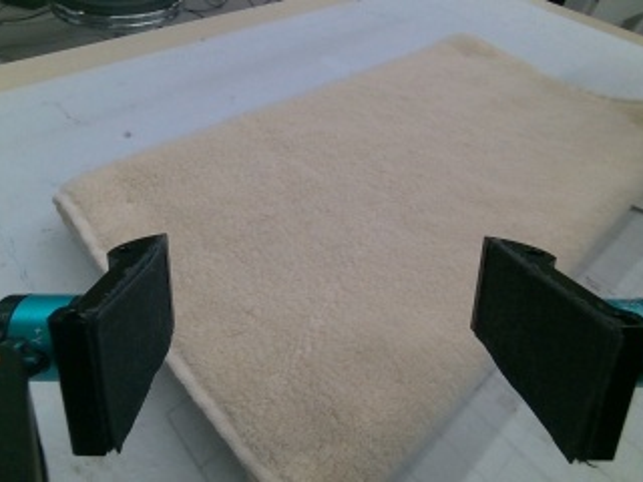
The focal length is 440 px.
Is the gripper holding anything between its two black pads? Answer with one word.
No

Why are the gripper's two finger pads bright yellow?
The gripper's finger pads are black, not bright yellow.

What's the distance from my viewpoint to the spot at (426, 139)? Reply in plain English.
It's about 26.9 cm away.

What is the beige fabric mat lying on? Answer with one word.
Table

